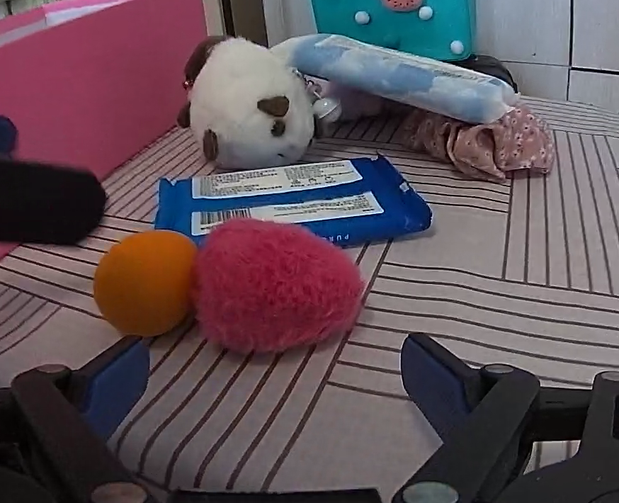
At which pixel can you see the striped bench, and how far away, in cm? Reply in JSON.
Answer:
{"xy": [564, 273], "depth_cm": 22.1}

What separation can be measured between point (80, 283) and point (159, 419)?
10.0 centimetres

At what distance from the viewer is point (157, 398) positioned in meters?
0.177

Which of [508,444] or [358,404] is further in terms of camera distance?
[358,404]

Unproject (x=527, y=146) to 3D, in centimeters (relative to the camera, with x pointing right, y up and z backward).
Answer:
(12.9, 6.0, -28.9)

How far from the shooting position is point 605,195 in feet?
0.905

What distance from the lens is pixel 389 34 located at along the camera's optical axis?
939 mm

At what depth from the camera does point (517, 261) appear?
231 millimetres

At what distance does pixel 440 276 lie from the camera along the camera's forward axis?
22.7 centimetres

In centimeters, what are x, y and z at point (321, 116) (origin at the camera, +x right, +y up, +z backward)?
(0.8, 8.3, -32.0)

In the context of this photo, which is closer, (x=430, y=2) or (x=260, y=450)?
(x=260, y=450)

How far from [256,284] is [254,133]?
0.137 metres

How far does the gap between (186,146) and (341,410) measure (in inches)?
10.29

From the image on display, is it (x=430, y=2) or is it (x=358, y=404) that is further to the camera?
(x=430, y=2)

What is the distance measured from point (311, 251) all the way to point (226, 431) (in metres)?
0.070

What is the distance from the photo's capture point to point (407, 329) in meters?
0.201

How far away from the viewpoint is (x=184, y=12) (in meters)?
0.393

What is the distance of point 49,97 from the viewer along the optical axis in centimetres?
27.6
